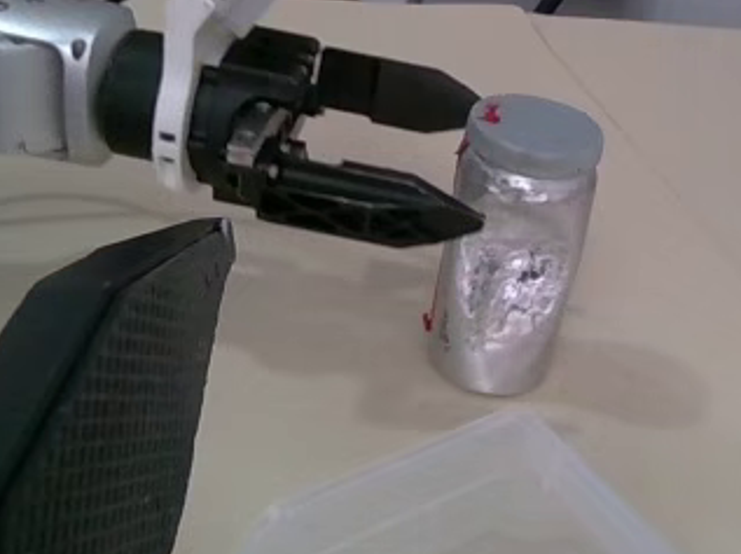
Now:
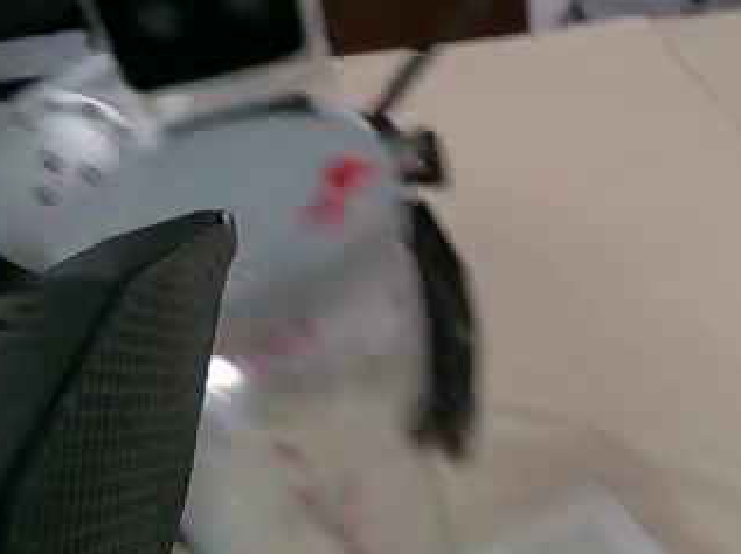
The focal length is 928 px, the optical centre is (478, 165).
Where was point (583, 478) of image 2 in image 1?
[498, 389]
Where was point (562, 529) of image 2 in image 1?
[481, 432]
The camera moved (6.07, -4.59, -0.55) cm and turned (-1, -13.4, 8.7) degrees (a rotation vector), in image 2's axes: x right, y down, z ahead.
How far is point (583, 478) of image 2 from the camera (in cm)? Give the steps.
In image 1: (498, 389)
Lens distortion: small
Without the rotation = (498, 389) rotated by (1, 13.4, -8.7) degrees = (753, 357)
Parallax in x = 753 − 583 = 170 px
Pixels from centre = 753 − 478 = 275 px
Depth = (focal length × move right − pixels from centre × move ahead) ÷ parallax = (928 × 6.07 − 275 × (-0.55)) ÷ 170 = (5632.96 − (-151.25)) ÷ 170 = 5784.21 ÷ 170 = 34.0 cm
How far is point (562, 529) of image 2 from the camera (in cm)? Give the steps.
In image 1: (481, 432)
Lens distortion: small
Without the rotation = (481, 432) rotated by (1, 13.4, -8.7) degrees = (742, 403)
Parallax in x = 742 − 562 = 180 px
Pixels from centre = 742 − 478 = 264 px
Depth = (focal length × move right − pixels from centre × move ahead) ÷ parallax = (928 × 6.07 − 264 × (-0.55)) ÷ 180 = (5632.96 − (-145.2)) ÷ 180 = 5778.16 ÷ 180 = 32.1 cm
